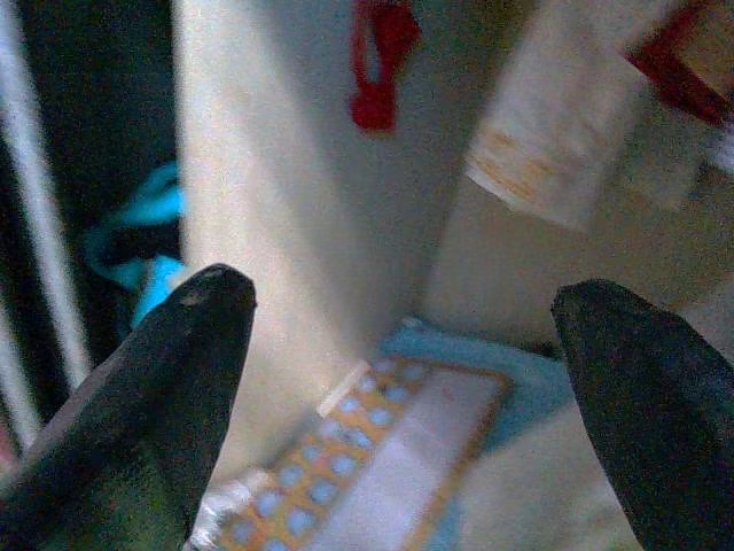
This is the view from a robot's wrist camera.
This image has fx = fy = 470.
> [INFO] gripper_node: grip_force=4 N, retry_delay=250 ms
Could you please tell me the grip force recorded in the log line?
4 N
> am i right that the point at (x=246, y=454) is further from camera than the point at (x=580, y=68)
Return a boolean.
True
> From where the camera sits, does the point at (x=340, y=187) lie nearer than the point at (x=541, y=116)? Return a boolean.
False
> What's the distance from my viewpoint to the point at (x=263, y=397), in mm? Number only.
557
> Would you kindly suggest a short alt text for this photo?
Blurry view between two dark gripper fingers
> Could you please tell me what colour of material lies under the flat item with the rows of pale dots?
Blue material
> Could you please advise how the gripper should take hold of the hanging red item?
Grip it gently, without tugging
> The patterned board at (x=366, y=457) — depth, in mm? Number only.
550
